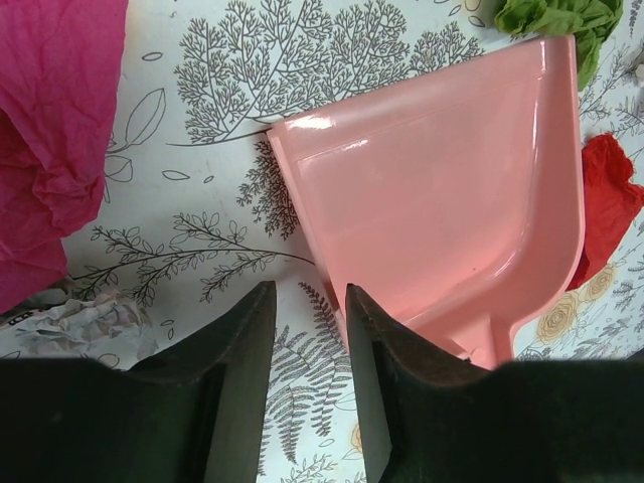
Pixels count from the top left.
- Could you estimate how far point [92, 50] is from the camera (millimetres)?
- Around 98 millimetres.
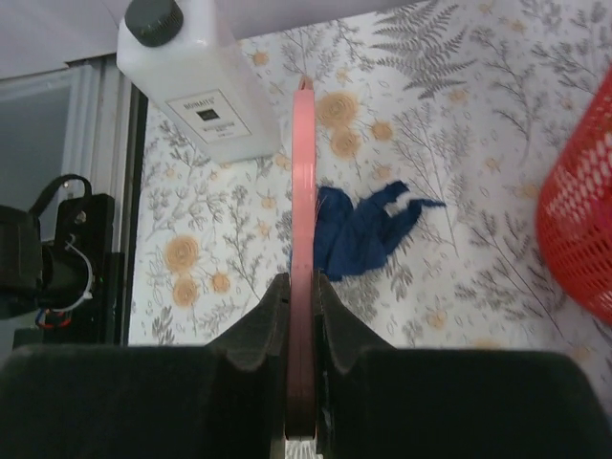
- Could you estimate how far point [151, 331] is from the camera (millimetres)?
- Around 376 millimetres.
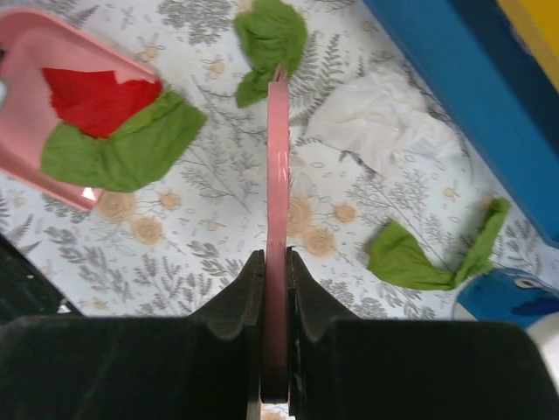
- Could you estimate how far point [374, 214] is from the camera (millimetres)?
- Around 345 millimetres.
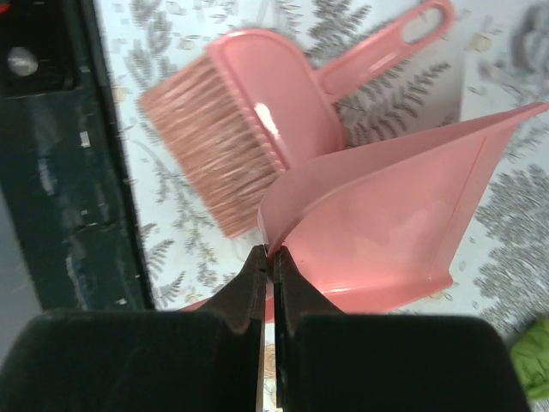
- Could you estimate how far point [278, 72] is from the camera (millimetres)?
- Around 212 millimetres.
